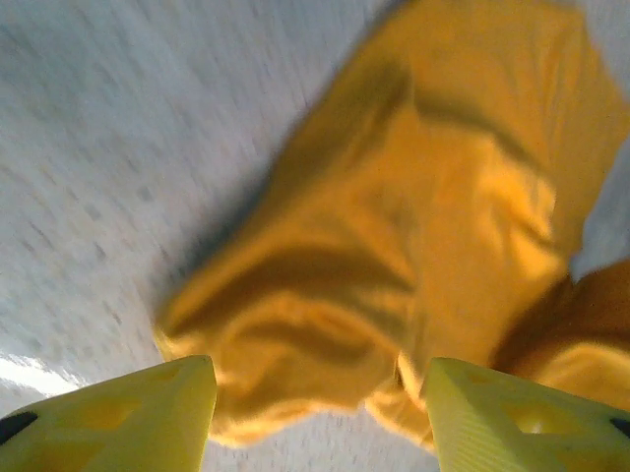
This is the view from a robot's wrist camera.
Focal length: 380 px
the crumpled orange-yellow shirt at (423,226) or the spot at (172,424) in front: spot at (172,424)
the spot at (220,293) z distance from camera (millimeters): 152
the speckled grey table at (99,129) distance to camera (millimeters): 129
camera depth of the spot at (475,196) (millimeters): 261
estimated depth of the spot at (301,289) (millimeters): 165
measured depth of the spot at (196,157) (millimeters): 150
